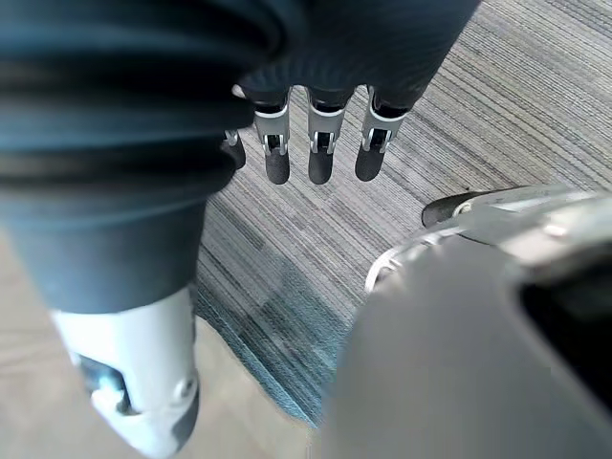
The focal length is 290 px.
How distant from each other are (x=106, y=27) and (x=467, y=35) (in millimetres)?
629

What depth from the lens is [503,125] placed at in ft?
1.56

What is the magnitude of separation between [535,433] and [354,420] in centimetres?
5.6

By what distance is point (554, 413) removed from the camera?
9.1cm

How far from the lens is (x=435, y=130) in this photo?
1.675 ft

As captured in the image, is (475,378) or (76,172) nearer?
(76,172)

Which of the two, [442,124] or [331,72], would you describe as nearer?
[331,72]

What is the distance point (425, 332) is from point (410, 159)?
468 mm

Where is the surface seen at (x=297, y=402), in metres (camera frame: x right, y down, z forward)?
(-0.001, 0.337, 0.604)

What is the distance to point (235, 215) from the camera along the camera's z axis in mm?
652

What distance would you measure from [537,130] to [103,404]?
2.045 feet

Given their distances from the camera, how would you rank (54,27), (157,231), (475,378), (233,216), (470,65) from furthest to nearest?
(233,216) → (470,65) → (475,378) → (157,231) → (54,27)

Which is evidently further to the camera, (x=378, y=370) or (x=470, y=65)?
(x=470, y=65)

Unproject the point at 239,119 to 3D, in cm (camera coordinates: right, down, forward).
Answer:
(-1.2, -2.6, 6.1)

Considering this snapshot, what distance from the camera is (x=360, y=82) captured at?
0.271 ft

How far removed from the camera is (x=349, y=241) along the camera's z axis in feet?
1.87

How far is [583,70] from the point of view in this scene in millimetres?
434

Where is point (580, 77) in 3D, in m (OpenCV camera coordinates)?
(0.439, -0.253, 0.436)

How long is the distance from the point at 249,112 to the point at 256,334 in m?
0.62

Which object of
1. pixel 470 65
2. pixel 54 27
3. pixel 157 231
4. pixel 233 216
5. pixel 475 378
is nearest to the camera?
pixel 54 27

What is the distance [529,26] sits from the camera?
453mm

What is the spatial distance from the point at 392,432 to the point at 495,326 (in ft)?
0.21

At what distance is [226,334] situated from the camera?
656 millimetres
